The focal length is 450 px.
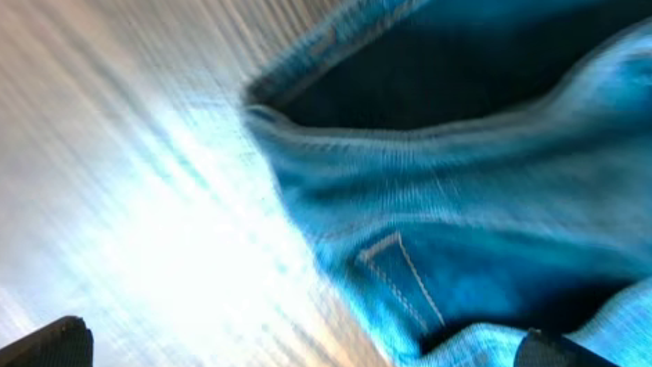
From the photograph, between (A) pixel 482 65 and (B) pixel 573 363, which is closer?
(B) pixel 573 363

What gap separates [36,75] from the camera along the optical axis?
5.54 inches

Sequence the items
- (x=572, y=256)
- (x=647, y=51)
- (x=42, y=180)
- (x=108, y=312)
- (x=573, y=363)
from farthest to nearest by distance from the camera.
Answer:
(x=108, y=312) > (x=42, y=180) > (x=572, y=256) > (x=647, y=51) > (x=573, y=363)

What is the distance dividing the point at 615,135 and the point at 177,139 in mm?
123

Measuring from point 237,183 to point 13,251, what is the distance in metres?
0.11

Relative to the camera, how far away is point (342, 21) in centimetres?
11.8

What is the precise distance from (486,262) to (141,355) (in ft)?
0.48

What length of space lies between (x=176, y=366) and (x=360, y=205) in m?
0.11

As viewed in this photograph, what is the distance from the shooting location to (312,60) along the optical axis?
12.4 centimetres

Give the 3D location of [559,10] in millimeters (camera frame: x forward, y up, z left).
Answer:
(108, 41, -55)

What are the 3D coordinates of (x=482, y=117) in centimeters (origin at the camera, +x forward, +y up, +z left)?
(12.2, 1.8, -4.2)

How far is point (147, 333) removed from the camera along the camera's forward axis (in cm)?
18.2

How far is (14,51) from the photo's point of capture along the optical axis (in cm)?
13.9

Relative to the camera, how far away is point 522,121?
0.12 meters

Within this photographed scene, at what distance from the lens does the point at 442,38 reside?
11.5 cm

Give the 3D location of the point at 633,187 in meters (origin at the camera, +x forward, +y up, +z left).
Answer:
(0.121, -0.001, -0.081)

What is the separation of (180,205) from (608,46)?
131 millimetres

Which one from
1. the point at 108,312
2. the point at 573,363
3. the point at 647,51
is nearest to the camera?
the point at 573,363

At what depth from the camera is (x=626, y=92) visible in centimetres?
11.2

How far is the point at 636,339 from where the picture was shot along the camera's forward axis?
13.5 cm

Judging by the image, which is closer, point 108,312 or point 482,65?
point 482,65

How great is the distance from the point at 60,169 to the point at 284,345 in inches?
4.09

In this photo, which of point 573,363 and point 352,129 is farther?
point 352,129
